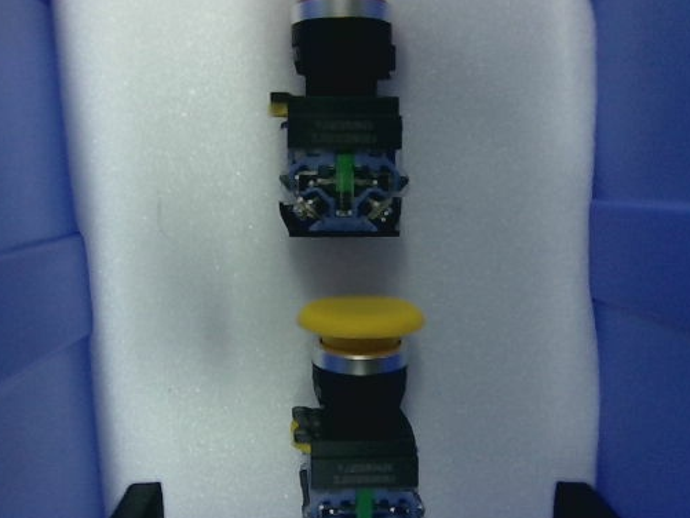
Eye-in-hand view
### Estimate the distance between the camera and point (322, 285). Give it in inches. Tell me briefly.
Roughly 8.4 in from the viewpoint.

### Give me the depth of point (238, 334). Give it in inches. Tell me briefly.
8.4 in.

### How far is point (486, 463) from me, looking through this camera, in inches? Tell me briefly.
8.8 in, roughly.

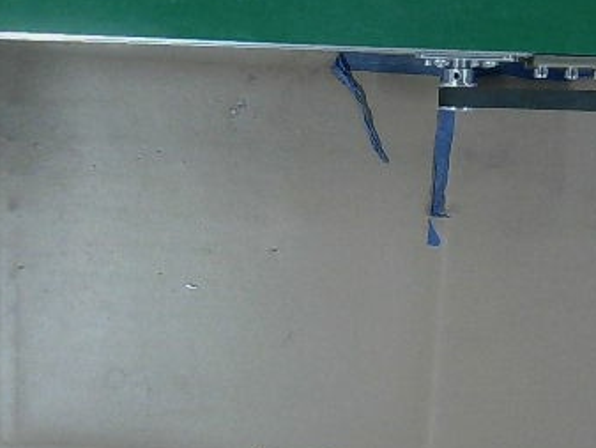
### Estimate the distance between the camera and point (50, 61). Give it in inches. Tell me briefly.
Roughly 18.8 in from the viewpoint.

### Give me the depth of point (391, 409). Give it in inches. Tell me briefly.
19.1 in.

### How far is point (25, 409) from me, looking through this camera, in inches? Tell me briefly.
20.0 in, roughly.

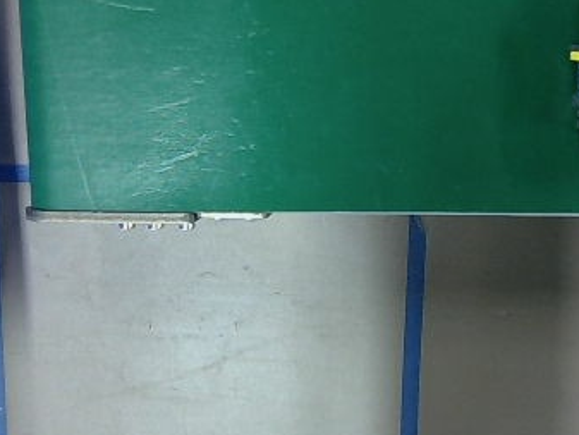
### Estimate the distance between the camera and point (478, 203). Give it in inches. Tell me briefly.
Roughly 14.5 in from the viewpoint.

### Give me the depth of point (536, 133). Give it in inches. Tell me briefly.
14.2 in.

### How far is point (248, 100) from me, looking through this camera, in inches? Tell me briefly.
14.7 in, roughly.

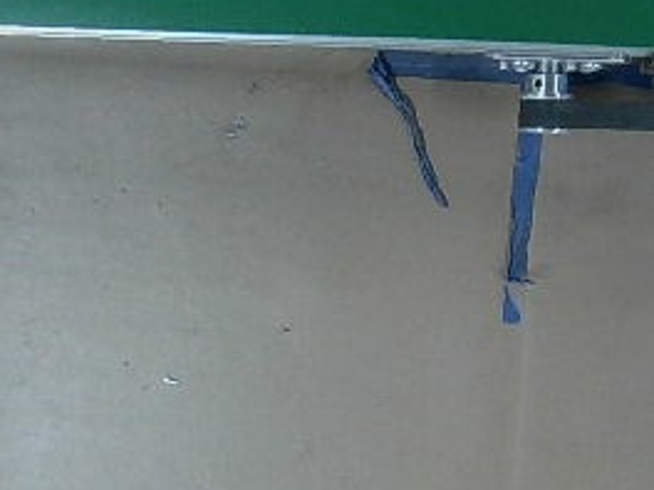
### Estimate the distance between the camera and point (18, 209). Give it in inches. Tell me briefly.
Roughly 19.0 in from the viewpoint.

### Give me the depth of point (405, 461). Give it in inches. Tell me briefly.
18.7 in.

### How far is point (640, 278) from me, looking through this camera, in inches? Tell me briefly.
18.1 in, roughly.

